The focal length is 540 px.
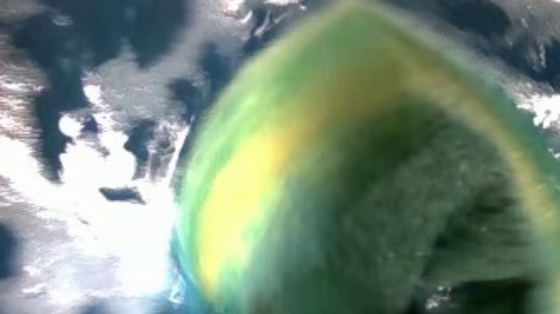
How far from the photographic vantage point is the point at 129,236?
98mm

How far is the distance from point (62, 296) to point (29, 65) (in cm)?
4.5

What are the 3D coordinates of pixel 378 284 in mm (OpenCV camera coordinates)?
(15, 19, 83)

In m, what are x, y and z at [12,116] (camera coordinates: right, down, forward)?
(-0.042, -0.007, 0.088)

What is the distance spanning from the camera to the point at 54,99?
0.086 meters

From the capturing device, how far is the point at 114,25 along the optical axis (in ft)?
0.262

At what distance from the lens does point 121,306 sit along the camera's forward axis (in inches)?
4.18

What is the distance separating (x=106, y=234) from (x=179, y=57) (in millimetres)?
36

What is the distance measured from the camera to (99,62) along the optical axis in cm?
8.2

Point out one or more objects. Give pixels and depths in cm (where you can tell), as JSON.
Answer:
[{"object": "folded green sponge", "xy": [388, 194]}, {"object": "tub", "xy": [37, 152], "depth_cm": 9.1}]

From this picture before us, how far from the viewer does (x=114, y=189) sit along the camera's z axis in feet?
0.308

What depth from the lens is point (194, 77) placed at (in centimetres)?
8.4

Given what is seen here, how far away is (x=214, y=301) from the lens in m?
0.088
